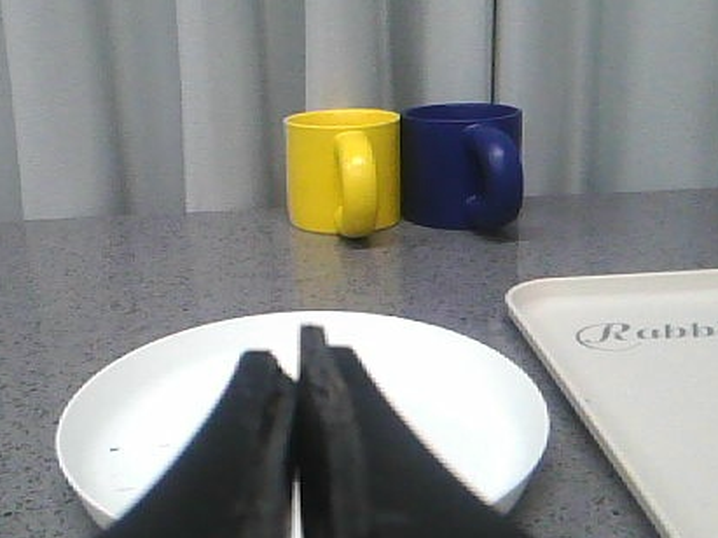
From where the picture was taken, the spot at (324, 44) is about 27 in away.
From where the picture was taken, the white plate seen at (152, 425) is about 14 in away.
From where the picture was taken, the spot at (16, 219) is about 28 in away.
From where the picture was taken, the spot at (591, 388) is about 15 in away.
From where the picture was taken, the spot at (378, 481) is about 3 in away.
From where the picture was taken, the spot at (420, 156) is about 25 in away.
